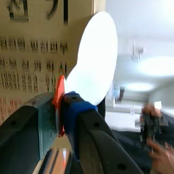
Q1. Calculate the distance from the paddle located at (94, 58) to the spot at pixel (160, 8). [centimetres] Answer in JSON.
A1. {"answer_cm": 215.5}

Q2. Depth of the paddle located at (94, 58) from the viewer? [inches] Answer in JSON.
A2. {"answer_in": 6.3}

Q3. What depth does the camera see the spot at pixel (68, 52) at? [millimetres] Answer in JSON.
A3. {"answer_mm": 155}

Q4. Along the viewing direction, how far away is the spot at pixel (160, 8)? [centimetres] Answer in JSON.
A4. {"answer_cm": 206.3}

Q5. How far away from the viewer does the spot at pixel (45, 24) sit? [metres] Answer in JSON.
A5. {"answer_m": 0.149}

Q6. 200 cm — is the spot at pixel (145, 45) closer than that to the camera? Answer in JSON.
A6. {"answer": false}

